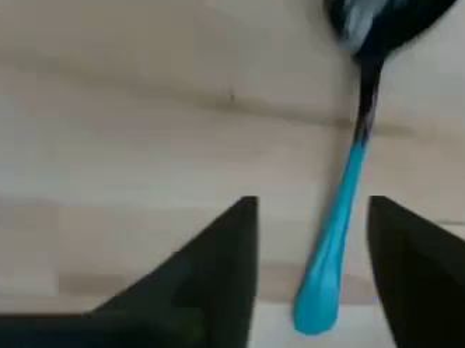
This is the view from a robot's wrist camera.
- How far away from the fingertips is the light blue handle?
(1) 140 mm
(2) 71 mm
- 2
